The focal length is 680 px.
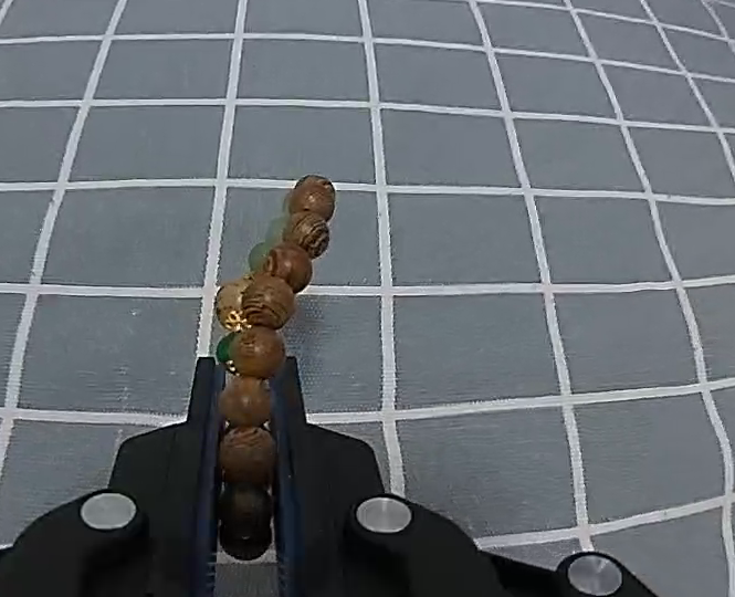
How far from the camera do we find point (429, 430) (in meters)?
0.17

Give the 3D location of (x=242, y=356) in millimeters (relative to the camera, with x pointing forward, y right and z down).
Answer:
(113, -21, 10)

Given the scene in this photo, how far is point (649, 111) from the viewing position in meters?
0.26

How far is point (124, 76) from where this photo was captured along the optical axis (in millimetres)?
219

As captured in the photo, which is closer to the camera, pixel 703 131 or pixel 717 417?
pixel 717 417

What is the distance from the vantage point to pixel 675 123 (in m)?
0.26

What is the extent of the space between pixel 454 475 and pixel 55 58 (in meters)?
0.20

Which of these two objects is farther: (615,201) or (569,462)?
(615,201)

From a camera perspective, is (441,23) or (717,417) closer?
(717,417)

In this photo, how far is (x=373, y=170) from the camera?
0.707 feet

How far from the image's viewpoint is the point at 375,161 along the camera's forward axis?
217mm

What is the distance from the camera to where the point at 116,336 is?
0.17m

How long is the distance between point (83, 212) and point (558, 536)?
161mm

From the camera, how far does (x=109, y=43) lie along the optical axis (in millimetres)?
227

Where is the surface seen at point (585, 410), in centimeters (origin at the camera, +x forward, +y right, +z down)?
(18.3, 6.2, 3.2)

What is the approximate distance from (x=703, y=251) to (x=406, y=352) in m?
0.12

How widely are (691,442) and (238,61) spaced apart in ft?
0.65
